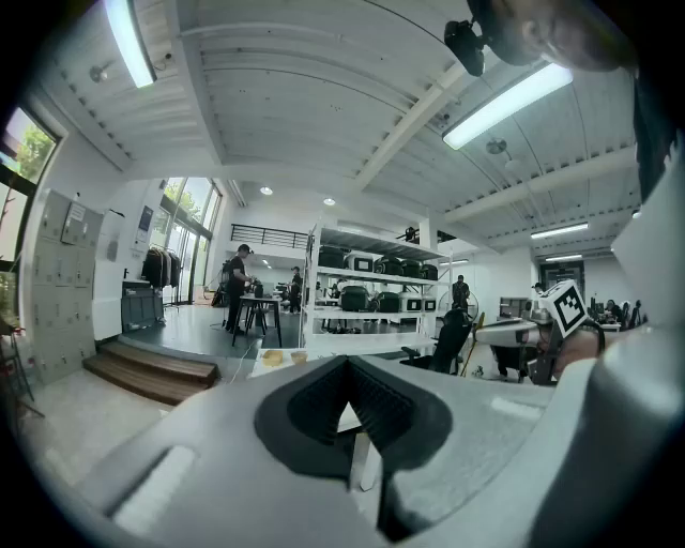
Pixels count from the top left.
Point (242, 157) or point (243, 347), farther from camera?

Point (243, 347)

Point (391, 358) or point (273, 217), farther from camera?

Point (273, 217)

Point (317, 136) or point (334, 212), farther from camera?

Point (334, 212)

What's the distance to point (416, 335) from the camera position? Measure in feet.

7.4ft

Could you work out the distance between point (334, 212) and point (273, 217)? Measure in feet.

9.0ft

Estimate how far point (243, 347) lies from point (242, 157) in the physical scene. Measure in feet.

8.5ft

